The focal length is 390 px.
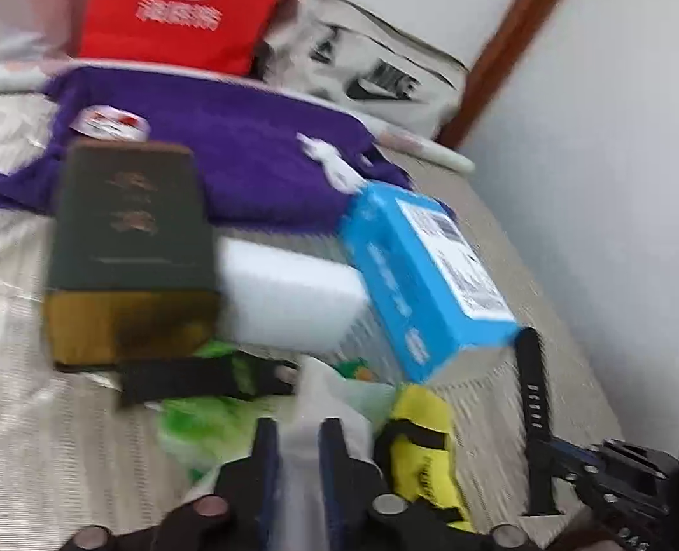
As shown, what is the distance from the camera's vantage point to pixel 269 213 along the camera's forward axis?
0.288 metres

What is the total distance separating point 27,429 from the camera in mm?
124

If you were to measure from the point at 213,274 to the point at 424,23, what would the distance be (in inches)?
28.15

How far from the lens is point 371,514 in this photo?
2.70 inches

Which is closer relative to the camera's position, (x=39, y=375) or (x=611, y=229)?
(x=39, y=375)

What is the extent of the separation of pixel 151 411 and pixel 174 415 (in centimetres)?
2.5

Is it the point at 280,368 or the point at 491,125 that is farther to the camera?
the point at 491,125

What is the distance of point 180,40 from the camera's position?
0.397 metres

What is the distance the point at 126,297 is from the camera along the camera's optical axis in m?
0.135

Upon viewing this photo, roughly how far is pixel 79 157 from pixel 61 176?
0.016 meters

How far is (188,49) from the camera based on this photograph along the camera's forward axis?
1.348 ft

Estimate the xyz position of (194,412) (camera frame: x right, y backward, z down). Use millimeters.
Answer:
(-62, -153, 58)

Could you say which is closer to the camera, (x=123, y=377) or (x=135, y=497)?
(x=135, y=497)

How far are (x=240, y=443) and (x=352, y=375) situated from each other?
9.8 cm

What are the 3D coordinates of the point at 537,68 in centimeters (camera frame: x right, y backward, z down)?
(41.5, -65.5, -44.1)

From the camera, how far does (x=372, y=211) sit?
0.981 feet

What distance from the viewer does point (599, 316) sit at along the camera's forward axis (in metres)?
0.581

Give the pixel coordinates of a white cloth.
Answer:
[303, 461]
